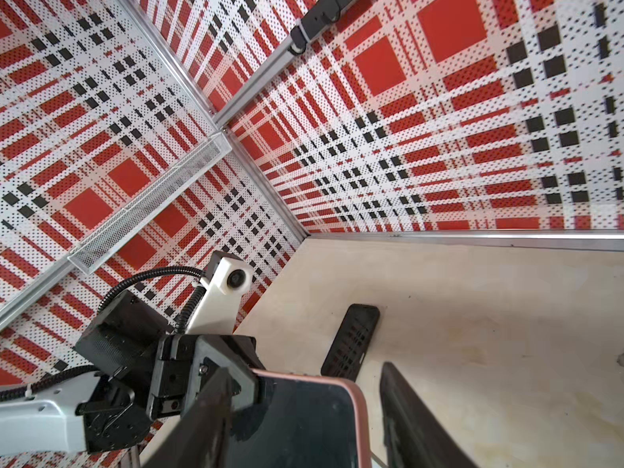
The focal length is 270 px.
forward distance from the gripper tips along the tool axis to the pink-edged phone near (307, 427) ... 3 centimeters
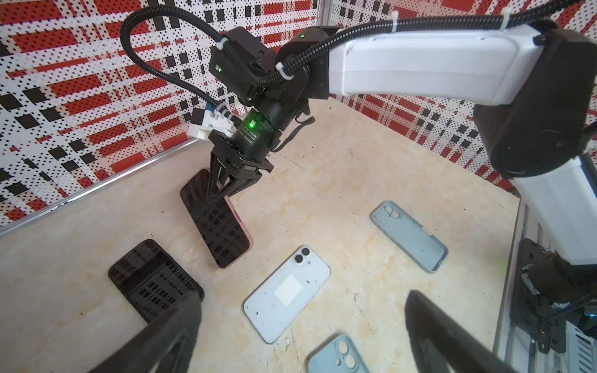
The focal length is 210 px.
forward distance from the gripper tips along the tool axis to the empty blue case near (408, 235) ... 28 centimeters
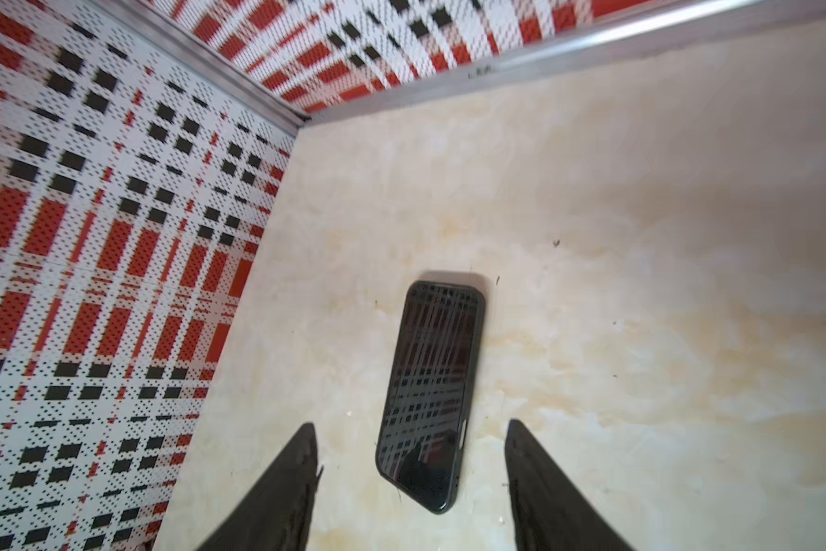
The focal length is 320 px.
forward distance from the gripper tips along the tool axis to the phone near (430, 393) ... 11 centimeters
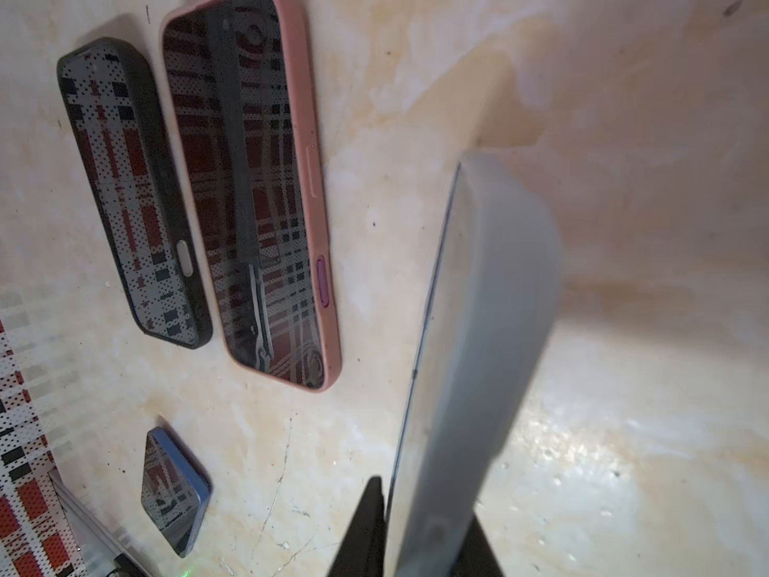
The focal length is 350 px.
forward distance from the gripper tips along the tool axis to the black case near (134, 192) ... 13 centimeters
